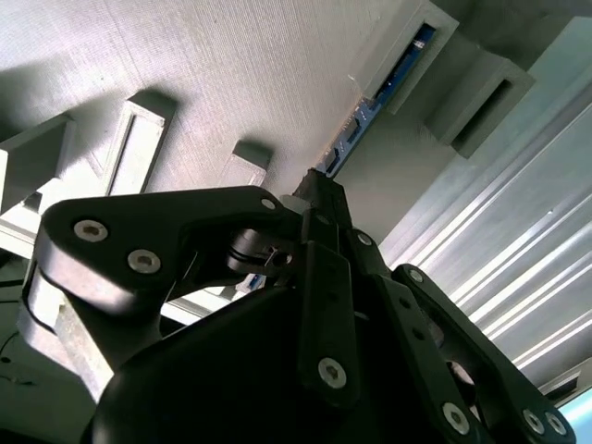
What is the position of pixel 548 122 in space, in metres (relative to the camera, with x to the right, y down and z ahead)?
(0.114, -0.043, 0.163)

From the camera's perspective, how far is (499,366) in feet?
0.31

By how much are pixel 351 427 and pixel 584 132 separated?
17.5 centimetres

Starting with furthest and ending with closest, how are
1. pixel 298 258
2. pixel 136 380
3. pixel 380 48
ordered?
pixel 380 48 > pixel 298 258 > pixel 136 380

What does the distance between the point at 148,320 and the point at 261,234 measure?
0.142 ft

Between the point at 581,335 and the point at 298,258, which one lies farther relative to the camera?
the point at 581,335

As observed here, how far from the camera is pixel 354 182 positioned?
0.577ft

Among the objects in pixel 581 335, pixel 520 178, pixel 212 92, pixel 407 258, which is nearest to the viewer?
pixel 212 92

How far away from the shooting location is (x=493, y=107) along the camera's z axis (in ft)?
0.44

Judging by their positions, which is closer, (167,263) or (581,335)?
(167,263)

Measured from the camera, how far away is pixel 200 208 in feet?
0.31

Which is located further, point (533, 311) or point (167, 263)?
point (533, 311)

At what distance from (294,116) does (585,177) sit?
14.5cm

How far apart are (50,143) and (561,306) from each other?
0.29m

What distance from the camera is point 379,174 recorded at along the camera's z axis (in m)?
0.17

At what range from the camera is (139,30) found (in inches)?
5.59

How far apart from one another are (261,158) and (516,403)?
12.6 centimetres

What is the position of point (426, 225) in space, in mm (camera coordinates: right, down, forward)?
(70, 3, 193)

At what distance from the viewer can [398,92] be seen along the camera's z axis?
0.13m

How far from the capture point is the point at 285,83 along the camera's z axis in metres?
0.15

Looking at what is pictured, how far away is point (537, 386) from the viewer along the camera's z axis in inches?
10.39

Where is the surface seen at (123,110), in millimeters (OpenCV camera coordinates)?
(-69, -44, 148)
